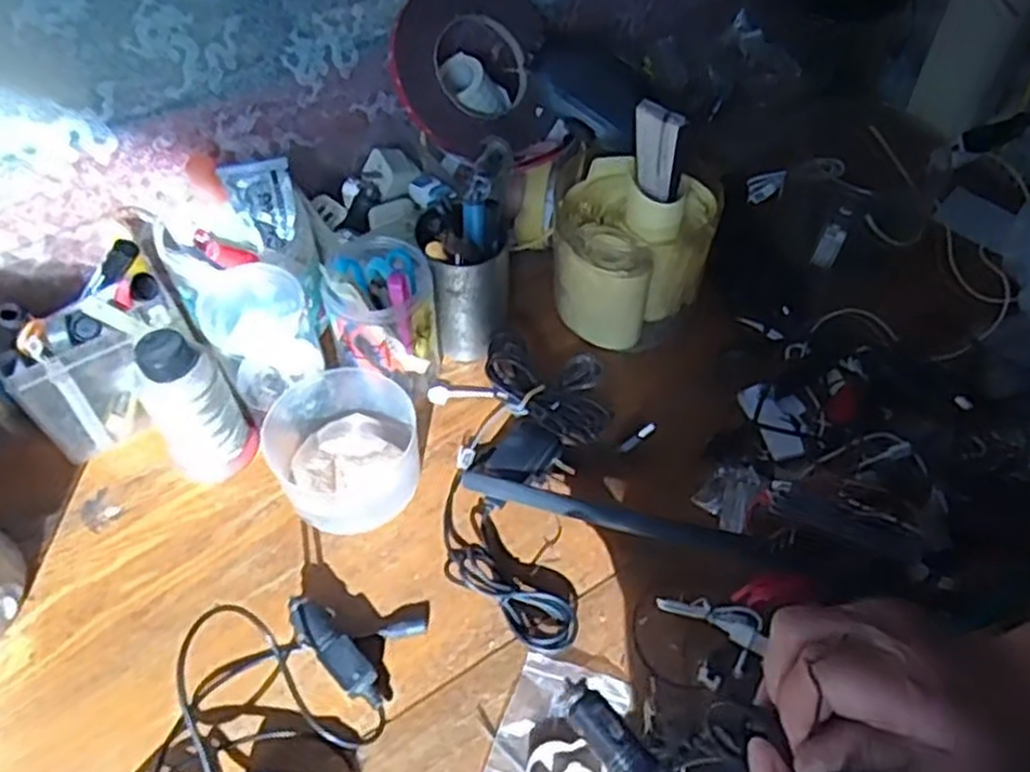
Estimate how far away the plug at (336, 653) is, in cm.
50.3
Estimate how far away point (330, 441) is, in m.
0.546
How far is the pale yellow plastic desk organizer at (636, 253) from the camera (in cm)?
66.5
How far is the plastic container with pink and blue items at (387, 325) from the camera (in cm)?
59.9
